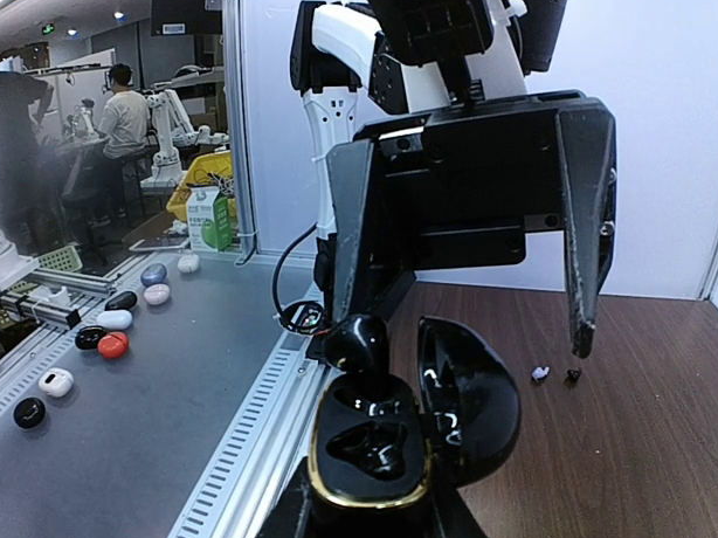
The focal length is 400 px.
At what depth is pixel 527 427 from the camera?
403mm

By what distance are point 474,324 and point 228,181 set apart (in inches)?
23.58

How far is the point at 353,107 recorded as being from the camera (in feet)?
1.544

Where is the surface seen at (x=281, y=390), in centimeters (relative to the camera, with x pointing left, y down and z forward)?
(9.6, 14.9, 46.7)

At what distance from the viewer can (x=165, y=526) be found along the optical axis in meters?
0.288

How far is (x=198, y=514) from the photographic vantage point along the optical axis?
0.306m

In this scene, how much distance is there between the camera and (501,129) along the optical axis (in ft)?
0.425

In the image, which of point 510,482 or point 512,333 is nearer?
point 510,482

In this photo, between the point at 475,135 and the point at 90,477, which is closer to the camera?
the point at 475,135

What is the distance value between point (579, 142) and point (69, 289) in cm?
86.6

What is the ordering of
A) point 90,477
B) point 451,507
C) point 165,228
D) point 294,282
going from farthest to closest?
point 165,228 > point 294,282 > point 90,477 > point 451,507

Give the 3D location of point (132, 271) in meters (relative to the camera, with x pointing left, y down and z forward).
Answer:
(0.475, 0.008, 0.742)

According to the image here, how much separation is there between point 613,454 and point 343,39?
0.528m

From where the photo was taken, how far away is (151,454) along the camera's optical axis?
0.363 meters

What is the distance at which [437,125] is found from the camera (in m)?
0.137

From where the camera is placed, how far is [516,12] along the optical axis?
153mm

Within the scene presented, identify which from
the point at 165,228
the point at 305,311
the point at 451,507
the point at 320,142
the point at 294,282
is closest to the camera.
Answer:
the point at 451,507

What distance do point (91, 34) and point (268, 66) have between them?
4637 millimetres

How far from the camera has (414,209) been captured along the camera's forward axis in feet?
0.545

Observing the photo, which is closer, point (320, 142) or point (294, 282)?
point (320, 142)

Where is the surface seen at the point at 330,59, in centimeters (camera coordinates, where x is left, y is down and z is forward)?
(3.5, -25.5, 43.5)

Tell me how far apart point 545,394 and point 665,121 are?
54.1cm
